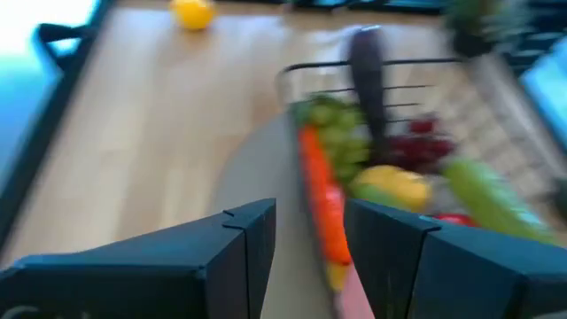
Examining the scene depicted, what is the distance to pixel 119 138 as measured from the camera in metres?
0.376

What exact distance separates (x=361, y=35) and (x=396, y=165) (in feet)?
0.508

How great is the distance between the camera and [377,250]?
82 mm

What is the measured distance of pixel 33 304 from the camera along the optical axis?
39mm

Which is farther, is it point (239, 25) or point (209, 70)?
point (239, 25)

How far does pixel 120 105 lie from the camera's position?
407mm

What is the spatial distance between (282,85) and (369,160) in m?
0.202

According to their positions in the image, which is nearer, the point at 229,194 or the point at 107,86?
the point at 229,194

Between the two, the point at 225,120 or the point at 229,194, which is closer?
the point at 229,194

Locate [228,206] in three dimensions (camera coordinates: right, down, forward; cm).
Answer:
(-6.8, 5.1, 33.8)

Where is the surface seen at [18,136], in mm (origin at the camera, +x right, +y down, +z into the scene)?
(-333, -32, 353)

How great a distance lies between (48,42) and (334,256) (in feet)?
1.721

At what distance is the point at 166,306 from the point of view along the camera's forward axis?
0.038m

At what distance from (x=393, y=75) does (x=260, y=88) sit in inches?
9.51

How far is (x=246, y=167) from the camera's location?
0.371 m

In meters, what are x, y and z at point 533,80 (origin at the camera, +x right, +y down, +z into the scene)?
(0.479, -0.159, 0.548)

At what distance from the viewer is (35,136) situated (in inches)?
13.75

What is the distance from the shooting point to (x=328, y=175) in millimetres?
273

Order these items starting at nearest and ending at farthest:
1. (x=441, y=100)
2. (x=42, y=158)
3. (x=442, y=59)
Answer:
1. (x=42, y=158)
2. (x=441, y=100)
3. (x=442, y=59)

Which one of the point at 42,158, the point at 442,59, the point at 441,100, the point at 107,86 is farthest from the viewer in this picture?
the point at 442,59

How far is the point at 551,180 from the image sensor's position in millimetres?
418

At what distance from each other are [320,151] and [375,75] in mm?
90

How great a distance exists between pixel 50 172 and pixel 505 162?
618 millimetres
